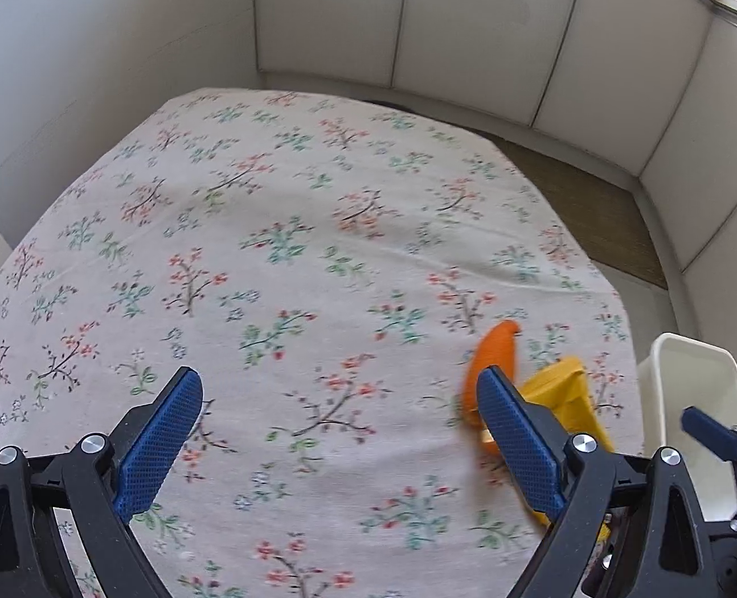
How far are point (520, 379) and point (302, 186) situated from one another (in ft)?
0.756

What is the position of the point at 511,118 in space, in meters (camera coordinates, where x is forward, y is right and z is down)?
(0.801, 0.396, -0.475)

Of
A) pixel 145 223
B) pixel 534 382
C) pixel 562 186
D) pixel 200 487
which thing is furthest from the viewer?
pixel 562 186

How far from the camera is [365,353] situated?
222 millimetres

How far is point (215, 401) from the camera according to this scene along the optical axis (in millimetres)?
191

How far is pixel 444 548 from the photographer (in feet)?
0.526

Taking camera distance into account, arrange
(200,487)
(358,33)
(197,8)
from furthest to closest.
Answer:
(358,33)
(197,8)
(200,487)

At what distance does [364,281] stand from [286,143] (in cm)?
17.4

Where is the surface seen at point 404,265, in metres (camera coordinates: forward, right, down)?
(0.264, 0.027, -0.025)

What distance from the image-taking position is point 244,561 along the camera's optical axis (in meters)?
0.143

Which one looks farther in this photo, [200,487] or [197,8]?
[197,8]

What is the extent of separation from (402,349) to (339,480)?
0.092 m

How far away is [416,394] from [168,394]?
0.154 m

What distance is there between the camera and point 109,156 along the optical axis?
0.307 metres

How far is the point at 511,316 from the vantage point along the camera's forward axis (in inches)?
9.89

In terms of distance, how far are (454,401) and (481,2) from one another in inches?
33.04

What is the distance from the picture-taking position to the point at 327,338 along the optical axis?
0.735ft

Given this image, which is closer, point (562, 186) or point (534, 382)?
point (534, 382)

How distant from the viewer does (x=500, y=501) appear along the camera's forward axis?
6.99 inches

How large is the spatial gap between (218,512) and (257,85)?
1.058 meters

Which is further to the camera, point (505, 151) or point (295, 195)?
point (505, 151)

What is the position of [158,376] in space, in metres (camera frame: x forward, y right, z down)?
(0.192, -0.133, 0.052)

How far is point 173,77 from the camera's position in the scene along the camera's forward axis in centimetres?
52.1
